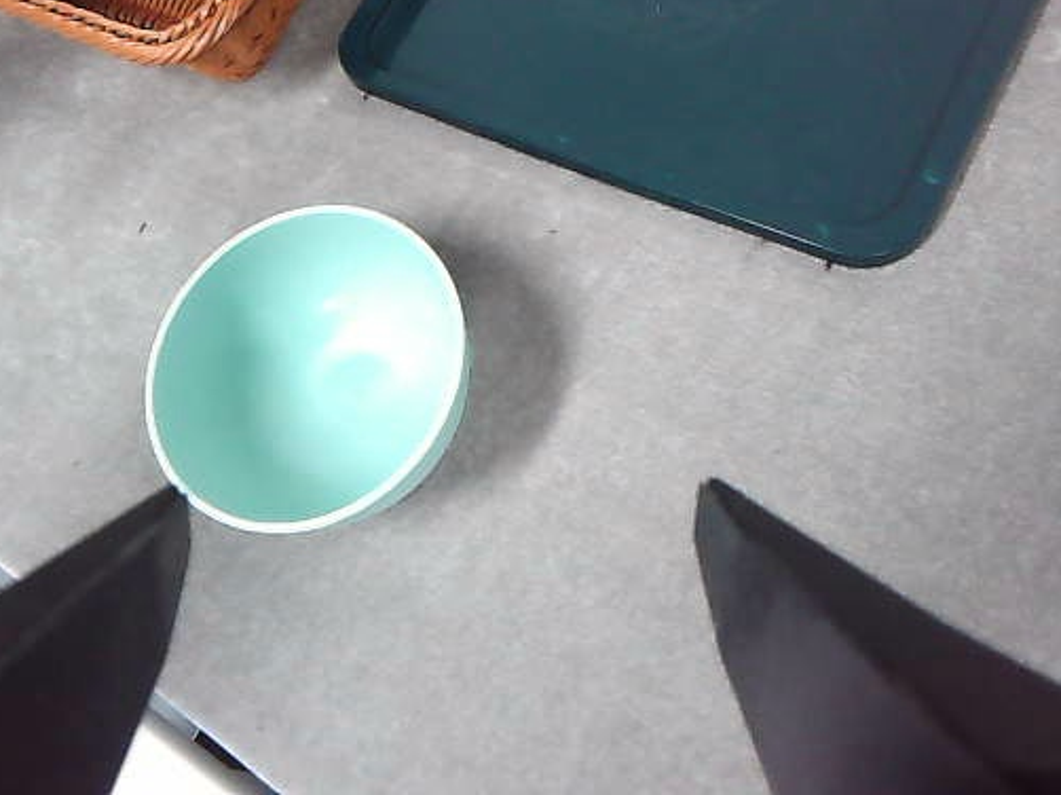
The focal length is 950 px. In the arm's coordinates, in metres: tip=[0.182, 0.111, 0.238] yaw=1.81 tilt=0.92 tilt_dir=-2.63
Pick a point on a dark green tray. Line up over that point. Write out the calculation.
Dark green tray: pixel (711, 22)
Where the gripper would land: (671, 691)
Error right in the picture ≈ 0.046 m
Error up in the picture ≈ 0.253 m
Picture right, in the arm's axes = (cos(yaw), sin(yaw)) = (cos(1.81), sin(1.81)) = (-0.237, 0.972)
Picture up, in the arm's axes = (-sin(yaw), cos(yaw)) = (-0.972, -0.237)
Move = error right × picture right + error up × picture up = 0.046 × (-0.237, 0.972) + 0.253 × (-0.972, -0.237) = (-0.257, -0.015) m
Goal = tip + move = (0.182, 0.111) + (-0.257, -0.015) = (-0.075, 0.096) m
Length of the move = √((-0.257)² + (-0.015)²) = 0.257 m
Lined up before the move (within 0.02 m)? 0.257 ≥ 0.02, so no
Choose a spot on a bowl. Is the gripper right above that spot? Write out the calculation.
Bowl: pixel (309, 362)
Where the gripper would land: (671, 691)
Error right in the picture ≈ -0.121 m
Error up in the picture ≈ 0.118 m
Picture right, in the arm's axes = (cos(yaw), sin(yaw)) = (cos(1.81), sin(1.81)) = (-0.237, 0.972)
Picture up, in the arm's axes = (-sin(yaw), cos(yaw)) = (-0.972, -0.237)
Move = error right × picture right + error up × picture up = -0.121 × (-0.237, 0.972) + 0.118 × (-0.972, -0.237) = (-0.086, -0.146) m
Goal = tip + move = (0.182, 0.111) + (-0.086, -0.146) = (0.096, -0.035) m
Length of the move = √((-0.086)² + (-0.146)²) = 0.169 m
Lined up (within 0.02 m)? 0.169 ≥ 0.02, so no
